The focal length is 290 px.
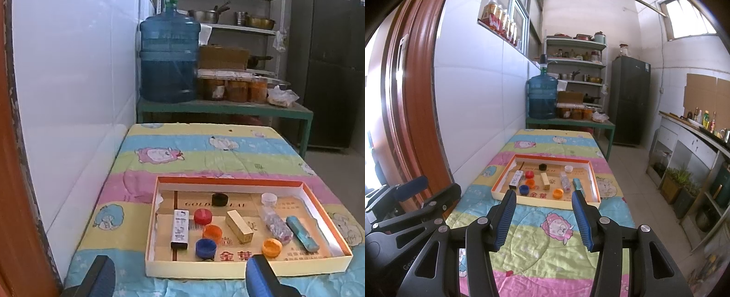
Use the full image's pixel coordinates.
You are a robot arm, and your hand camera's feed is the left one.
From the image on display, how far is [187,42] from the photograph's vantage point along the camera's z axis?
1.18 m

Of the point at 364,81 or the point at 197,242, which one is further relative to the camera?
the point at 364,81

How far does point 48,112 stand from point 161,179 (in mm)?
275

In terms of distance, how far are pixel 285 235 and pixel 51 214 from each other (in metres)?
0.34

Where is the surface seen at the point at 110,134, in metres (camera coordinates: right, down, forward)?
(-0.172, -0.035, 0.666)

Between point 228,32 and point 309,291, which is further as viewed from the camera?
point 228,32

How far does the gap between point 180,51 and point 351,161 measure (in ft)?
5.81

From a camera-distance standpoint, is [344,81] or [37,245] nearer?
[37,245]

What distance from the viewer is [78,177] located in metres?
0.42

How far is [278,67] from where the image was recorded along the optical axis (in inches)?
86.26

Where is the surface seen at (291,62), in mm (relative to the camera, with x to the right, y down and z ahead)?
(924, -762, 2248)

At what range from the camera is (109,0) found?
0.59 meters

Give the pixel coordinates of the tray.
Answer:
(278,268)

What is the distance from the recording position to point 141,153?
731 millimetres

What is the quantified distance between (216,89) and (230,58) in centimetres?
18.5

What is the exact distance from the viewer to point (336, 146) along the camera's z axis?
2.29 metres

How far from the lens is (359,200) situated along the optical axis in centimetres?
155.2

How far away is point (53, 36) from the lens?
12.26 inches
